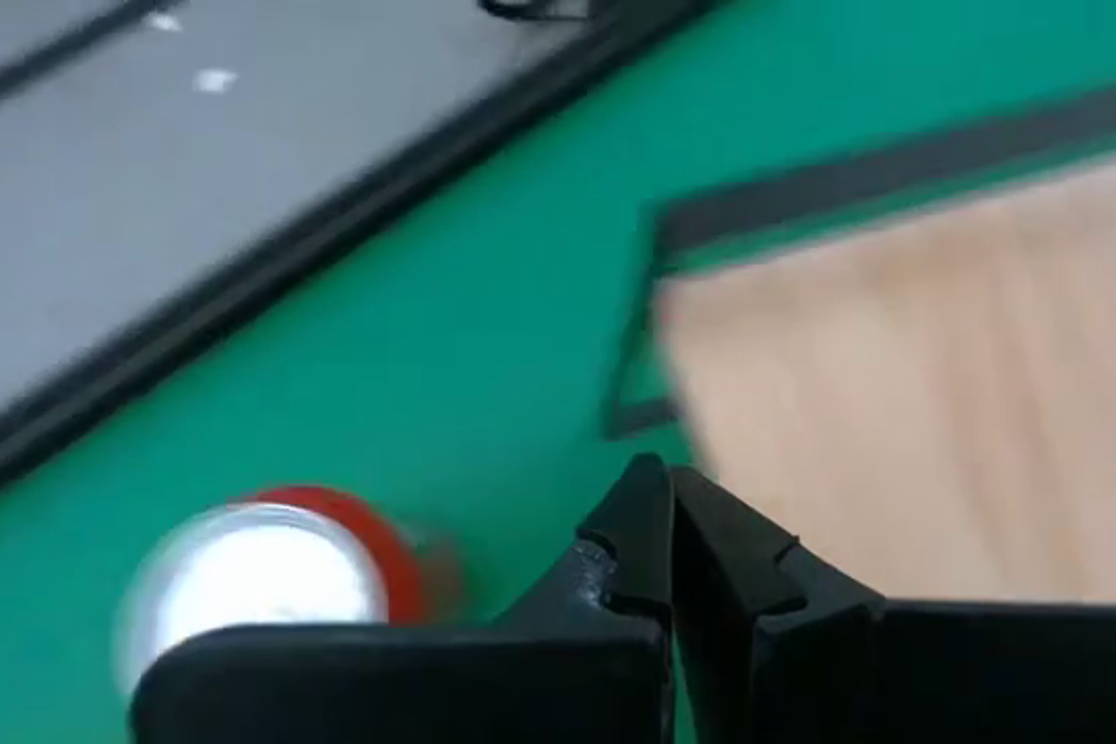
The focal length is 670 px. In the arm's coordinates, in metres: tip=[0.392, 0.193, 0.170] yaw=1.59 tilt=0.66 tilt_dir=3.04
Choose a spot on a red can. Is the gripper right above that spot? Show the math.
Red can: pixel (267, 590)
Going straight down, the gripper lands at: (580, 551)
Offset right in the image ≈ -0.073 m
Offset up in the image ≈ -0.015 m
Image right, in the arm's axes = (cos(yaw), sin(yaw)) = (cos(1.59), sin(1.59)) = (-0.019, 1.000)
Image up, in the arm's axes = (-sin(yaw), cos(yaw)) = (-1.000, -0.019)
Move = offset right · image right + offset up · image up = -0.073 · (-0.019, 1.000) + (-0.015) · (-1.000, -0.019) = (0.016, -0.073) m
Goal = tip + move = (0.392, 0.193) + (0.016, -0.073) = (0.408, 0.120) m
Length of the move = √(0.016² + (-0.073)²) = 0.075 m
Lined up (within 0.02 m)? 0.075 ≥ 0.02, so no
